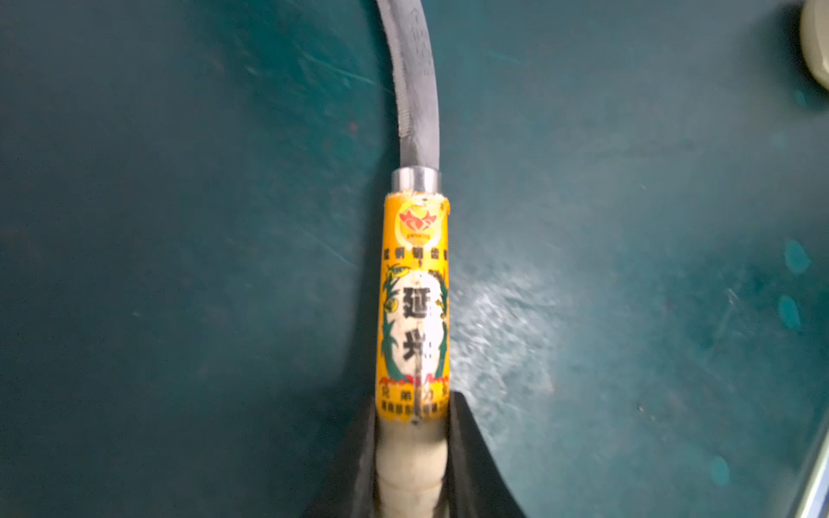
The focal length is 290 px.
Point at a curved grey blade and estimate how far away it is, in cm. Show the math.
Pixel: (427, 153)
Edge pixels: (394, 87), (435, 81)
Size in the image = sqrt((435 - 394)**2 + (87 - 81)**2) = 41 px
Real size ~ 1.4 cm
Distance from the camera = focal length * real size / size in the image = 290 * 1.4 / 41 = 9.9 cm
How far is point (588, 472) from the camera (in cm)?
11.3
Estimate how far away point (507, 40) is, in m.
0.119
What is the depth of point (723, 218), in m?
0.140
